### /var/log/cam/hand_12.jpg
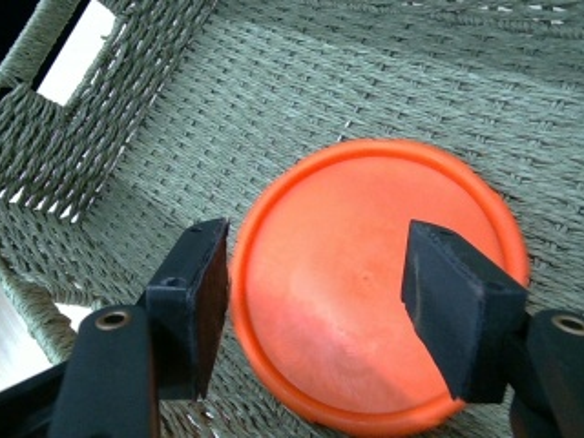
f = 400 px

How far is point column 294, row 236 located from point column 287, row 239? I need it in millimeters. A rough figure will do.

5 millimeters

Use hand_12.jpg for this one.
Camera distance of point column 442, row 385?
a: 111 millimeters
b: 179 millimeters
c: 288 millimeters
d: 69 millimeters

b

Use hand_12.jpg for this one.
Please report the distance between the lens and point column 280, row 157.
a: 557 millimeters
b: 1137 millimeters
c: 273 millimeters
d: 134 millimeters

c

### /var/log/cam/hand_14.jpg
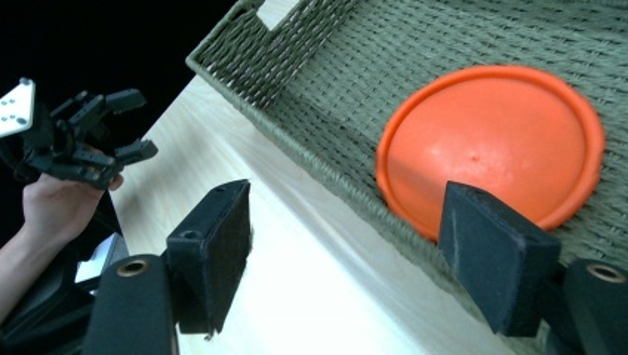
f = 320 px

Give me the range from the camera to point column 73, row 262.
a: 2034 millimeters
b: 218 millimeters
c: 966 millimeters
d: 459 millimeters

d

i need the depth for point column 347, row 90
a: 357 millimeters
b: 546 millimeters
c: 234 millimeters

a

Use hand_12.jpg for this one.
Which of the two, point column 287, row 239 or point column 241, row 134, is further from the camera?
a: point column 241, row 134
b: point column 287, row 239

a

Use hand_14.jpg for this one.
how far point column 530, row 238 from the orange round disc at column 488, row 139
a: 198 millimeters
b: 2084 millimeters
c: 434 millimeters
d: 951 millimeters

a

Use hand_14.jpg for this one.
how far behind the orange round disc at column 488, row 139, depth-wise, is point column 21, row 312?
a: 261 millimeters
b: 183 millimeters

b

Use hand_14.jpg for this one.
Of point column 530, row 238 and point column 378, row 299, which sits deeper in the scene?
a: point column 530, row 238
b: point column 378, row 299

b

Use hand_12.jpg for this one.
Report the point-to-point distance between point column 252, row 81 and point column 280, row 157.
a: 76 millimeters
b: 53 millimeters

a

